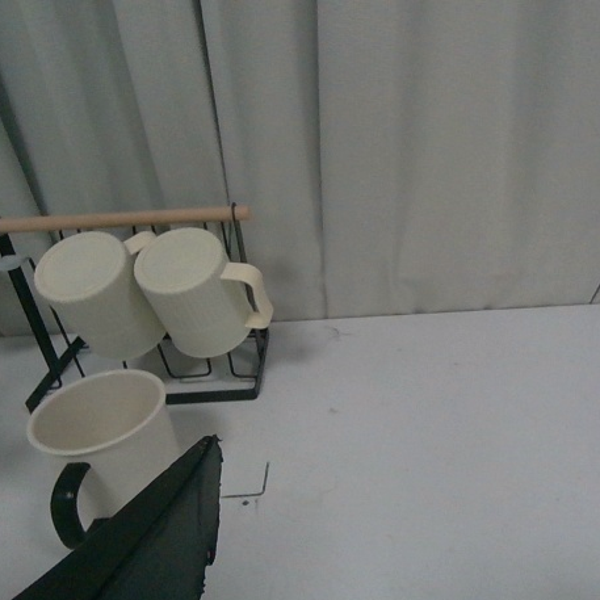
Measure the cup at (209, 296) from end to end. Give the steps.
Real size ≈ 11.6 cm
Endpoints: (170, 231), (238, 343)
Size in pixels = √((238 - 170)² + (343 - 231)²) = 131 px
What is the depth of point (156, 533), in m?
0.07
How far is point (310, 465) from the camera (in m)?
0.45
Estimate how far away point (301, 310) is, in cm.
63.7
